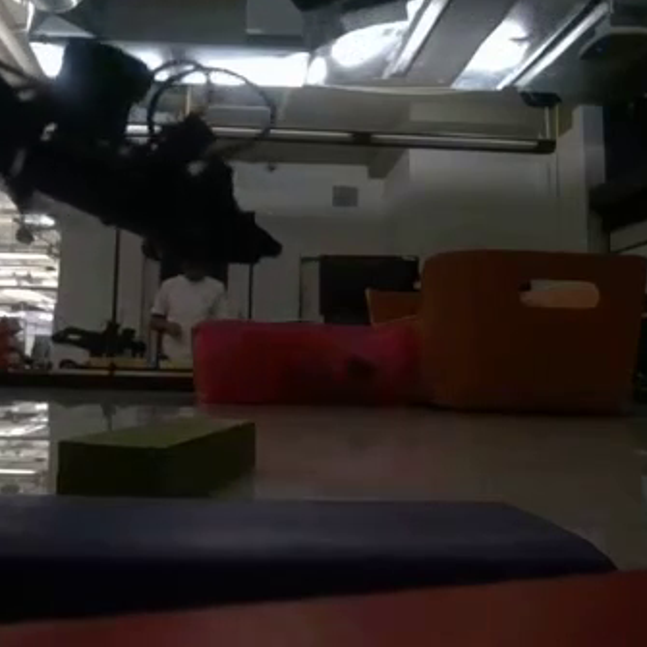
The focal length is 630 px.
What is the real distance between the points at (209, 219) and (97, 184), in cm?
10.3
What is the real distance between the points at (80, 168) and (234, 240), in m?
0.134
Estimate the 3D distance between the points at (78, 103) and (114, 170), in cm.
6.0
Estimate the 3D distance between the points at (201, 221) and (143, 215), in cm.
7.7
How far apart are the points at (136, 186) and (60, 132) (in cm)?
7.0
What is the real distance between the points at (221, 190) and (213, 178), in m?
0.010
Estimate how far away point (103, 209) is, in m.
0.505
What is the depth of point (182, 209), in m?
0.459
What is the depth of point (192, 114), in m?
0.521
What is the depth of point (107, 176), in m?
0.505
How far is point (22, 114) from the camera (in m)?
0.464
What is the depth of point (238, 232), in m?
0.521
